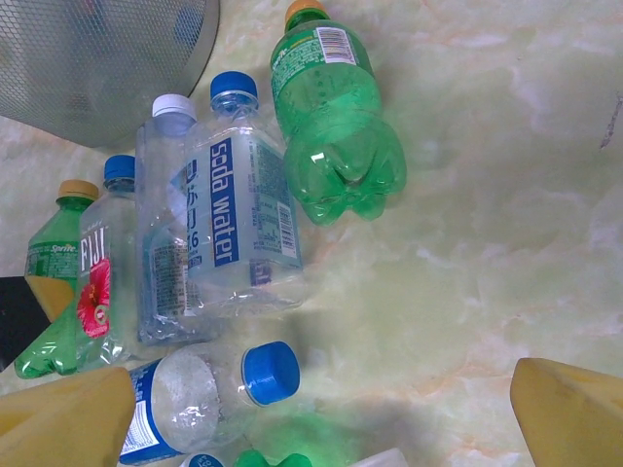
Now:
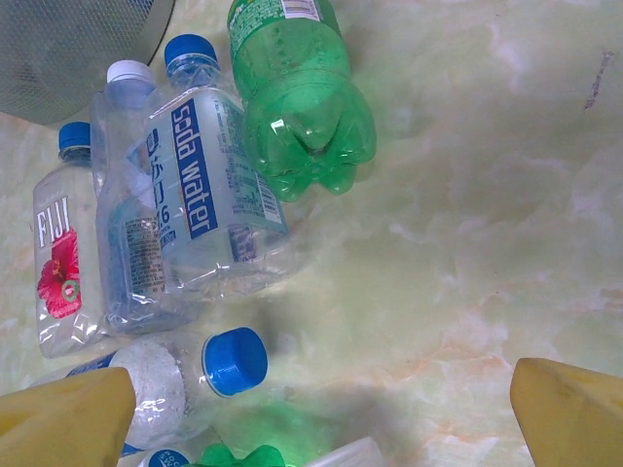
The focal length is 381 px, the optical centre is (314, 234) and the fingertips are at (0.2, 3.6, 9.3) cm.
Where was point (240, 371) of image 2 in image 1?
[277, 381]
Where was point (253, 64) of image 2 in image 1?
[295, 103]
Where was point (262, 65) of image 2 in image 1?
[304, 104]
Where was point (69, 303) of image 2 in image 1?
[100, 325]
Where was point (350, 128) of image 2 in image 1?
[384, 162]
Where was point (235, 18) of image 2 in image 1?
[278, 61]
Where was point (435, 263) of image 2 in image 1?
[459, 286]
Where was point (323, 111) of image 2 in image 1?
[360, 147]
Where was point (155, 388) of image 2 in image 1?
[198, 395]
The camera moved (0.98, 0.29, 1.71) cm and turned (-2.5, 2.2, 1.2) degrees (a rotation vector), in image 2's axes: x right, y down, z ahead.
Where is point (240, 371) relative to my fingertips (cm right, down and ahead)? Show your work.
Match in image 1: (277, 381)
Lens distortion: small
With the camera's turn undone = (277, 381) rotated by (2.5, -2.2, -1.2) degrees = (266, 364)
Parallax in x = 266 − 240 = 26 px
Pixels from centre = 266 − 314 = -48 px
Depth = (focal length × move right − pixels from centre × move ahead) ÷ parallax = (381 × 0.98 − (-48) × 1.71) ÷ 26 = (373.38 − (-82.08)) ÷ 26 = 455.46 ÷ 26 = 17.5 cm
Right of the camera = (x − centre x) × depth ÷ focal length = (240 − 314) × 17.5 ÷ 381 = -3.4 cm
Down from the camera = (y − centre y) × depth ÷ focal length = (371 − 234) × 17.5 ÷ 381 = 6.3 cm
Offset = (right, down, depth) − fingertips = (-3.4, 6.3, 17.5) − (0.2, 3.6, 9.3) = (-3.6, 2.7, 8.2) cm
Would the fingertips close on that exact spot? no
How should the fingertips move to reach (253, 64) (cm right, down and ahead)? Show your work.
Match in image 1: (295, 103)
Lens distortion: small
With the camera's turn undone = (295, 103) rotated by (2.5, -2.2, -1.2) degrees = (277, 84)
Parallax in x = 277 − 253 = 24 px
Pixels from centre = 277 − 314 = -37 px
Depth = (focal length × move right − pixels from centre × move ahead) ÷ parallax = (381 × 0.98 − (-37) × 1.71) ÷ 24 = (373.38 − (-63.27)) ÷ 24 = 436.65 ÷ 24 = 18.2 cm
Right of the camera = (x − centre x) × depth ÷ focal length = (253 − 314) × 18.2 ÷ 381 = -2.9 cm
Down from the camera = (y − centre y) × depth ÷ focal length = (64 − 234) × 18.2 ÷ 381 = -8.1 cm
Offset = (right, down, depth) − fingertips = (-2.9, -8.1, 18.2) − (0.2, 3.6, 9.3) = (-3.1, -11.7, 8.9) cm
Would the fingertips close on that exact spot? no
